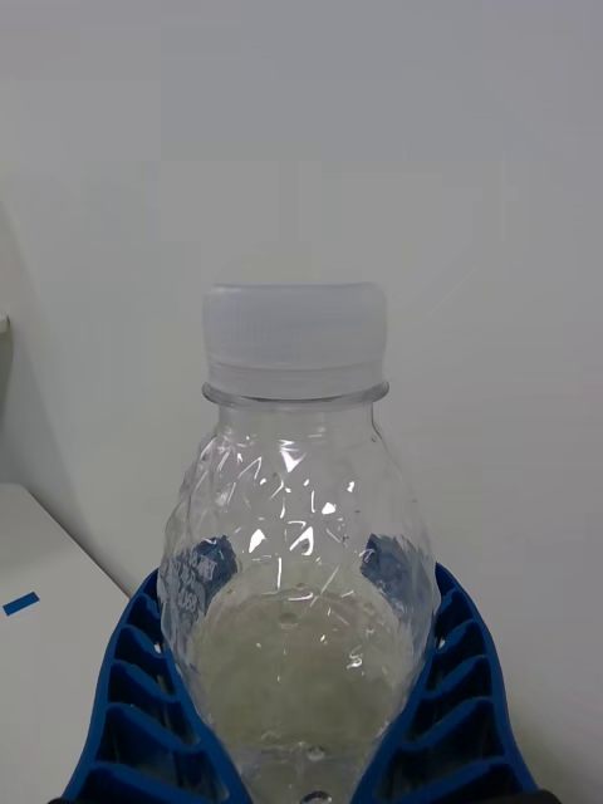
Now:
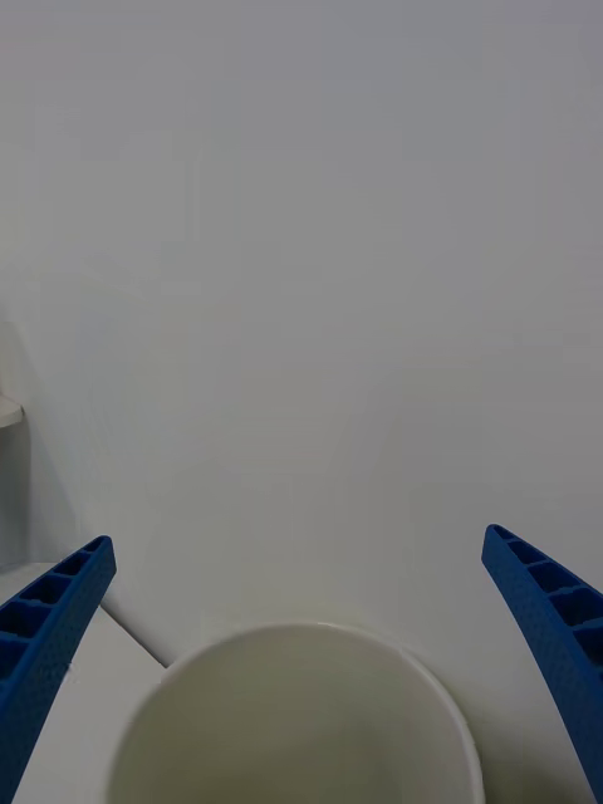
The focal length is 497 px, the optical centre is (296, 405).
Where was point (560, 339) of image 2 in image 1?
out of view
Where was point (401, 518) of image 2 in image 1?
[458, 503]
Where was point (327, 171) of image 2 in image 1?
[457, 109]
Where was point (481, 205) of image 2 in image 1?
out of view
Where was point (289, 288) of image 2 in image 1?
[376, 237]
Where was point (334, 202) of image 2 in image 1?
[458, 147]
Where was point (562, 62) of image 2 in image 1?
out of view
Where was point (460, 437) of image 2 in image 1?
[552, 430]
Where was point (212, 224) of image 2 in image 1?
[293, 149]
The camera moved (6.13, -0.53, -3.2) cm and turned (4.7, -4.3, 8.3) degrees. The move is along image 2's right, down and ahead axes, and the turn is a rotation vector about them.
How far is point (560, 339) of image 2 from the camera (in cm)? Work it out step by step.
In image 1: out of view, so can't triangulate
Estimated depth ≈ 22.5 cm
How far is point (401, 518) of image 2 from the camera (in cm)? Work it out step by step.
In image 1: (458, 503)
Lens distortion: small
Without the rotation = (458, 503) rotated by (-4.7, 4.3, -8.3) degrees = (520, 521)
Disparity in x = 520 − 401 = 119 px
Pixels from centre = 520 − 296 = 224 px
Depth = (focal length × move right − pixels from centre × move ahead) / disparity = (497 × 6.13 − 224 × (-3.2)) / 119 = (3046.61 − (-716.8)) / 119 = 3763.41 / 119 = 31.6 cm
